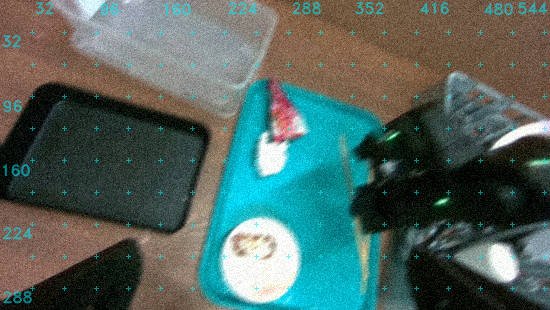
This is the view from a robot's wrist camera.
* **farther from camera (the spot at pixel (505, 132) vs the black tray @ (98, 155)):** spot at pixel (505, 132)
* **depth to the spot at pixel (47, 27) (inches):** 19.3
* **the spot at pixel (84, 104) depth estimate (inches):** 18.2
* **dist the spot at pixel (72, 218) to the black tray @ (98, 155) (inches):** 4.0
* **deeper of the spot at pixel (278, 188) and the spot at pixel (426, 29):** spot at pixel (426, 29)
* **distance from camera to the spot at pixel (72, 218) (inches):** 16.1
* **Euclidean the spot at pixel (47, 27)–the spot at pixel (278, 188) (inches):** 19.7
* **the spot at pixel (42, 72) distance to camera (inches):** 18.2
